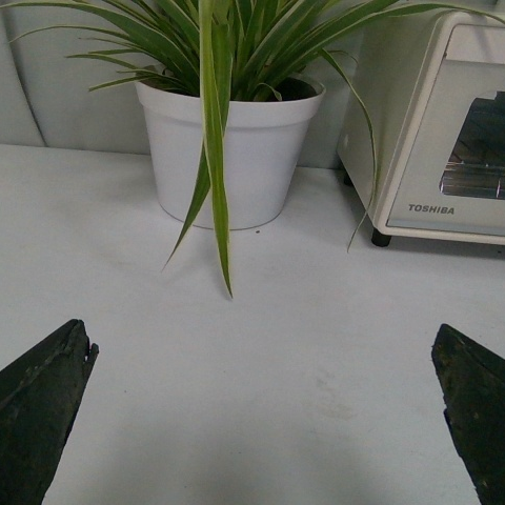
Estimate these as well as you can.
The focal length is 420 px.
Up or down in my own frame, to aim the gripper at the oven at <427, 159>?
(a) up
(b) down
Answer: (b) down
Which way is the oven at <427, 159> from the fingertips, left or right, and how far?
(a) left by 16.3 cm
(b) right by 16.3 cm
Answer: (b) right by 16.3 cm
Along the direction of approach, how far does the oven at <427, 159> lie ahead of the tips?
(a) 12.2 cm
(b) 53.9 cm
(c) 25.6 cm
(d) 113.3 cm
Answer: (c) 25.6 cm
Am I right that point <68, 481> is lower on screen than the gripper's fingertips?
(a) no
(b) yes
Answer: (b) yes
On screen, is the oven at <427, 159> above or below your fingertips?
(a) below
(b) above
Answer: (b) above
